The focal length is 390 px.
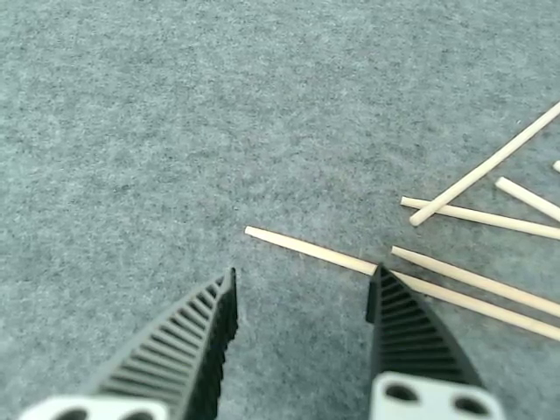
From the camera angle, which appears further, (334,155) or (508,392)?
(334,155)

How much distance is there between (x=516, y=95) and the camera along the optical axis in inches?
9.40

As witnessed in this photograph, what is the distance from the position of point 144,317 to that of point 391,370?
0.128m

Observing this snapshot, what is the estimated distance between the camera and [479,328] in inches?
7.36

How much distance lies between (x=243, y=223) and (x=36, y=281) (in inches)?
3.96

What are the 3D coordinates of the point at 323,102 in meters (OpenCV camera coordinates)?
(0.027, -0.063, 0.232)

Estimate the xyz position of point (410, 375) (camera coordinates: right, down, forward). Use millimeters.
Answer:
(28, 35, 84)

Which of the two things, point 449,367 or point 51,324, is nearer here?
point 449,367

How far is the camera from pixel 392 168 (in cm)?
21.8

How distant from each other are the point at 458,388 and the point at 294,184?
0.471ft

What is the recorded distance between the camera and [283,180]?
0.693 ft

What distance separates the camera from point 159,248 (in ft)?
0.641

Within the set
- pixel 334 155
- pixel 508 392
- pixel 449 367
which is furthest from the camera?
pixel 334 155

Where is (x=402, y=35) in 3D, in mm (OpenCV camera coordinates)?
(80, -112, 256)

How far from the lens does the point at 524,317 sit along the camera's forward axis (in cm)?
18.6

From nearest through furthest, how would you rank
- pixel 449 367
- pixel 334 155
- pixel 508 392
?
pixel 449 367, pixel 508 392, pixel 334 155

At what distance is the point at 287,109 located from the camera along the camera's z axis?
229 millimetres

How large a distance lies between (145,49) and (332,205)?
151 mm

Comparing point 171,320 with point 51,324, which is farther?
point 51,324

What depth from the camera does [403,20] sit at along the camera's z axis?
26.2 centimetres

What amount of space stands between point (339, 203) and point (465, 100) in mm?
105

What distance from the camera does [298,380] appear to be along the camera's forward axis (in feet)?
0.563

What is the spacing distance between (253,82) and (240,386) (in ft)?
0.542
